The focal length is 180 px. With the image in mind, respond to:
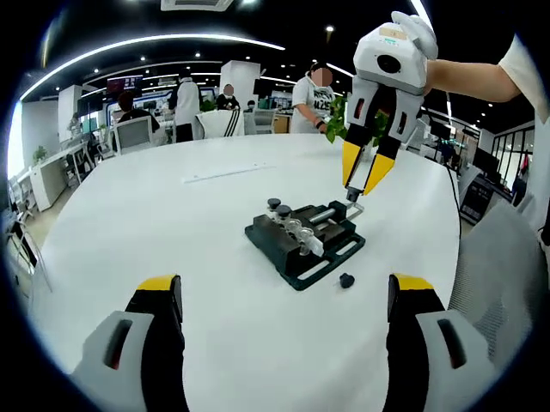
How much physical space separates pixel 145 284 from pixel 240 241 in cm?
19.0

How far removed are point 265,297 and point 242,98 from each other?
15.654ft

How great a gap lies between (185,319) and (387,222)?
386 millimetres

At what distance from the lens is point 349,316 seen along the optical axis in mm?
159

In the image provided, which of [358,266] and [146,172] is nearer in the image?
[358,266]

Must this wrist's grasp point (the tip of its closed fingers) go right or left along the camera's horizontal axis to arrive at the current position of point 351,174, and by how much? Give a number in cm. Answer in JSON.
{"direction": "right", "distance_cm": 7.3}

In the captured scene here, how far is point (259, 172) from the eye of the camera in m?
0.536

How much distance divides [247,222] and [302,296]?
165mm

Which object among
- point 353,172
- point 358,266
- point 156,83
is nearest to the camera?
point 353,172

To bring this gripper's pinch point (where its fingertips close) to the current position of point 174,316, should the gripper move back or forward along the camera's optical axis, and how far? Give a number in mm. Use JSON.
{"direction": "back", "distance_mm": 55}

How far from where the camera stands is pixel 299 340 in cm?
13.4

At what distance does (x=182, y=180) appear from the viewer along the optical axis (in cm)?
44.5

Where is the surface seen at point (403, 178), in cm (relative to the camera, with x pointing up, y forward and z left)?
(8.5, 61.7, -49.6)

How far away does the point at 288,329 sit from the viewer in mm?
146

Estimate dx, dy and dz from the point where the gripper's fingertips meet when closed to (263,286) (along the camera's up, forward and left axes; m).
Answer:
(-0.043, 0.078, 0.025)

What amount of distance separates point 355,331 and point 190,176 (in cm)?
51.4

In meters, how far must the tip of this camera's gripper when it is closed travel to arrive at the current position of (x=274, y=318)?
0.076

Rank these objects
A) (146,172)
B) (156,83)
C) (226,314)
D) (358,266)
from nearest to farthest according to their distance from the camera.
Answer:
(226,314) → (358,266) → (146,172) → (156,83)

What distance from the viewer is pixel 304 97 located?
1.375 m

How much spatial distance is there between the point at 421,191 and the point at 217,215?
26.31 inches

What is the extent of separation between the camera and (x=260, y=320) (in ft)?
0.501

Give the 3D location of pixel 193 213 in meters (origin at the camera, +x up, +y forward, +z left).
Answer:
(-0.027, 0.315, 0.166)

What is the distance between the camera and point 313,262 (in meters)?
0.227

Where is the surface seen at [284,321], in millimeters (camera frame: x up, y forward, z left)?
(-124, 154, -3)

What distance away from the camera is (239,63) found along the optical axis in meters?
3.651

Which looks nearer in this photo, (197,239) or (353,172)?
(353,172)

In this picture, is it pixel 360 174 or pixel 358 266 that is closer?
pixel 358 266
